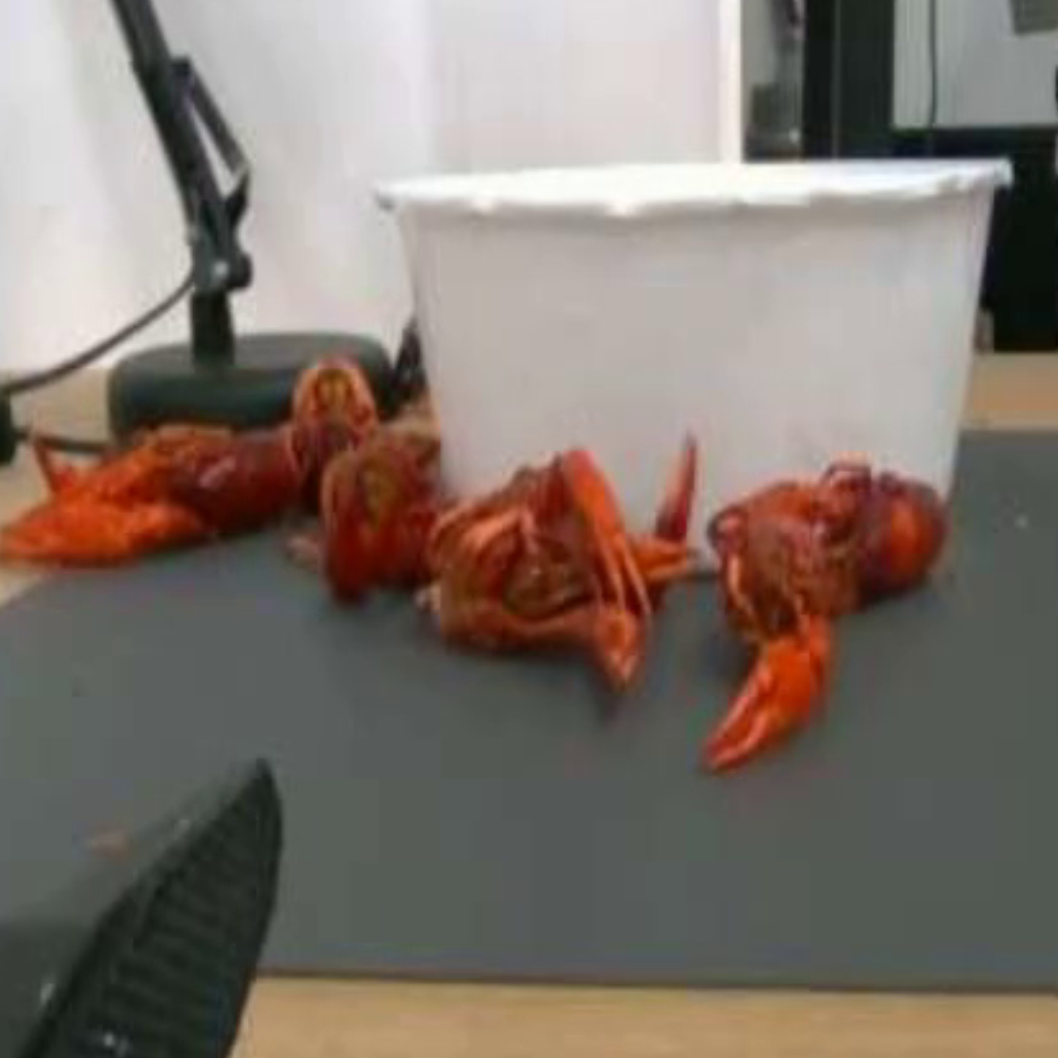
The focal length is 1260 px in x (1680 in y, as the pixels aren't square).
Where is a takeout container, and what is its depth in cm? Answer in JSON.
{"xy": [777, 311], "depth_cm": 35.9}
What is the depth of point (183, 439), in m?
0.460
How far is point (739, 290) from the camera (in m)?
0.356
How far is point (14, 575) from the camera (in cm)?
42.3
